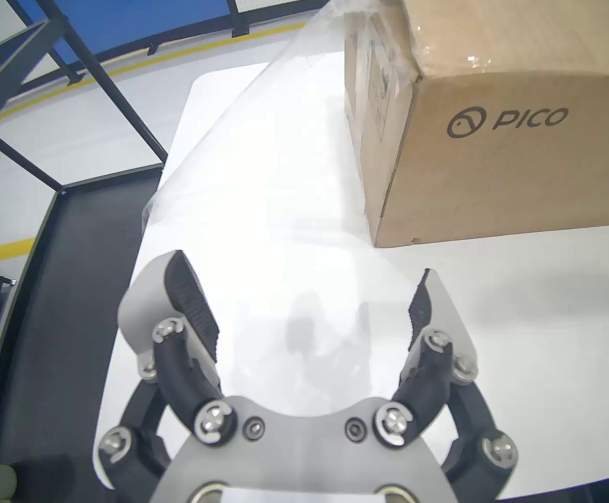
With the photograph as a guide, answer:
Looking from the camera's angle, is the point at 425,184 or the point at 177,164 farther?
the point at 177,164

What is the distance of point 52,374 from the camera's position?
0.447m

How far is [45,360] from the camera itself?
0.462 meters

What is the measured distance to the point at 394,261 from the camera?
0.791 ft

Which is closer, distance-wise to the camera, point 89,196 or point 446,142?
point 446,142

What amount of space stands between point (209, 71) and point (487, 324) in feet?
6.834

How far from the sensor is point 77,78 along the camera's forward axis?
1.847 meters

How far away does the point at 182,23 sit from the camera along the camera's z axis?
173.3 centimetres

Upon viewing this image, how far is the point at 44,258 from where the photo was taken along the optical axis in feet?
1.902

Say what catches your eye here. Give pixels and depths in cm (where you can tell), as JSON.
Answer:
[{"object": "clear plastic sheet", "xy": [279, 167]}, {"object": "box", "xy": [482, 142], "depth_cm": 13.4}]

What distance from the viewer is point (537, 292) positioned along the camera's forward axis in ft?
0.676

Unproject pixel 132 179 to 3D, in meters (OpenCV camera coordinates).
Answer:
(-0.472, -0.198, 0.653)

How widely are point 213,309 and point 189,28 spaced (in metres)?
2.465

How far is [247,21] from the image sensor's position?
5.897ft

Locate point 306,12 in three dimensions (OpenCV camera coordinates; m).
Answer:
(0.013, -1.830, 1.810)

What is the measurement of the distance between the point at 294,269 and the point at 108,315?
48.3cm

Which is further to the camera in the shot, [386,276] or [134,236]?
[134,236]

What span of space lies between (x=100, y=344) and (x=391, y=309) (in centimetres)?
56.4
